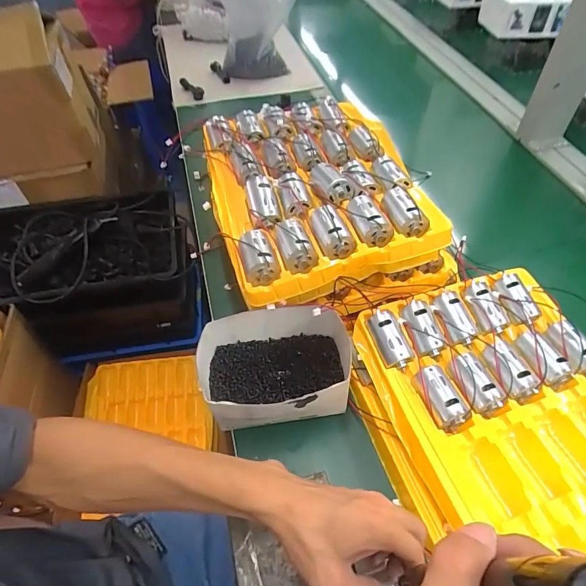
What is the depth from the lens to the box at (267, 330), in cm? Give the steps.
Edges: (196, 367), (351, 367)
Real size parallel to the image plane: about 16.8 cm
Size in pixels = 351 - 196 = 155 px
Focal length: about 390 px
Distance = focal length * real size / size in pixels = 390 * 16.8 / 155 = 42.3 cm
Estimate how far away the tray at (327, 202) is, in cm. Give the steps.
Edges: (240, 291), (450, 222)
Real size parallel to the image plane: about 29.2 cm
Size in pixels = sqrt((450 - 240)^2 + (291 - 222)^2) = 221 px
Distance = focal length * real size / size in pixels = 390 * 29.2 / 221 = 51.5 cm
